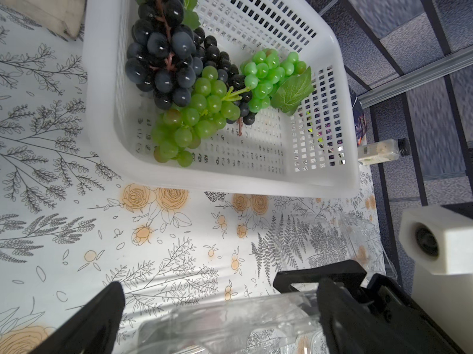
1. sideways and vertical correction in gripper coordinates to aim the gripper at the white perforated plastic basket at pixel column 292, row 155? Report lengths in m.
0.136 m right; 0.044 m down.
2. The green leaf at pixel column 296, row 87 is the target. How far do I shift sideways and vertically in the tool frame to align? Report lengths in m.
0.124 m right; 0.062 m up.
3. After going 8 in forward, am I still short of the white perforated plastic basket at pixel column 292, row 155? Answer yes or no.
Yes.
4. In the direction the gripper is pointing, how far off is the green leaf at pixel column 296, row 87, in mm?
278 mm.
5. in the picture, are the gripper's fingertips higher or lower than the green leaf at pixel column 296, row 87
Lower.
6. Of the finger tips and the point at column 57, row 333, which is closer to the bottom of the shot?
The point at column 57, row 333.
